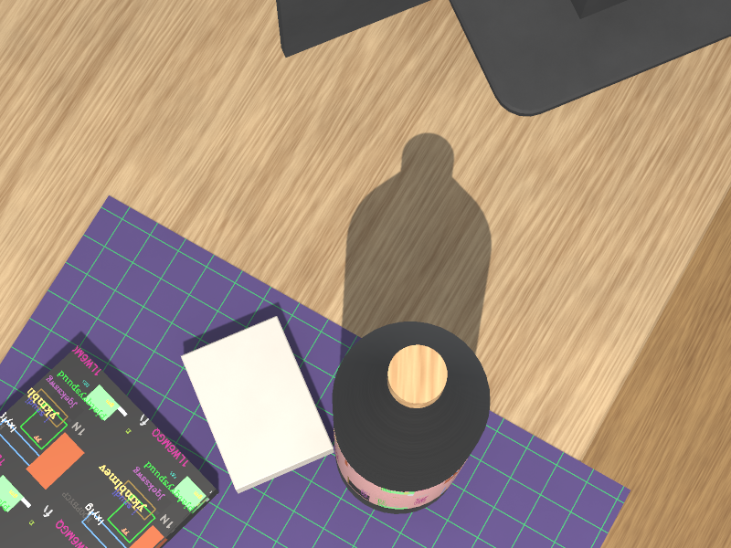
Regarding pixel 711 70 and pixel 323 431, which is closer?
pixel 323 431

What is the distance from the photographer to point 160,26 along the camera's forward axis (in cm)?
114.1

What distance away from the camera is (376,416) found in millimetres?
802

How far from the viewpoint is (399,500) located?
3.126 ft

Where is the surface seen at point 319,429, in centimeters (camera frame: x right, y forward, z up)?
(-3.2, 104.2, -10.7)

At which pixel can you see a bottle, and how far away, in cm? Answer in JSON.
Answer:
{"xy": [407, 415], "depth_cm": 78.7}

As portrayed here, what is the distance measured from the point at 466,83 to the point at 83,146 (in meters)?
0.29

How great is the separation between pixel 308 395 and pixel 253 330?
60 millimetres

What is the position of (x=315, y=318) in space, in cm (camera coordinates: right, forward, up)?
(-3.6, 108.8, -3.2)

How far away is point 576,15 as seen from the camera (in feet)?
3.73

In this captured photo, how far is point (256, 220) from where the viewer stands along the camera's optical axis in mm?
1106

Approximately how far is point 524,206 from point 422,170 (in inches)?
3.12

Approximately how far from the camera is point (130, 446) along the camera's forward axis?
1038mm

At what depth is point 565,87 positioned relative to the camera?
1.12 metres

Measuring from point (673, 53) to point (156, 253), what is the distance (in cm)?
41.2

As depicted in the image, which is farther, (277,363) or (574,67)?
(574,67)

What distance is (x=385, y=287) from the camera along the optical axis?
1.09 m
